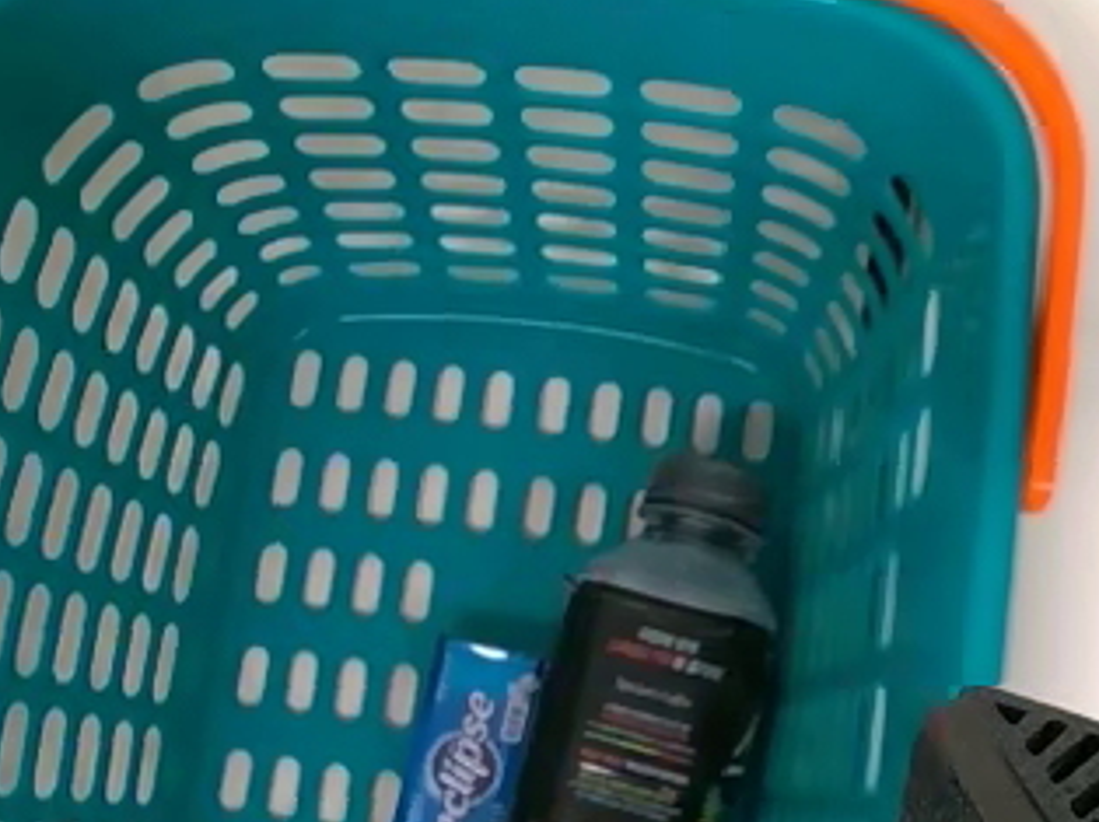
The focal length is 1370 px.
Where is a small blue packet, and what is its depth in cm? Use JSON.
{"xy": [463, 753], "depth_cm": 44.7}
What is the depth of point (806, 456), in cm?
45.2
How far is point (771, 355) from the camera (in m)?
0.47
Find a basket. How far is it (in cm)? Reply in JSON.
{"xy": [981, 351], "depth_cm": 27.7}
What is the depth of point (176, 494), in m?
0.45
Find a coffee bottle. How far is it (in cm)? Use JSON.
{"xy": [621, 778], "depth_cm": 39.8}
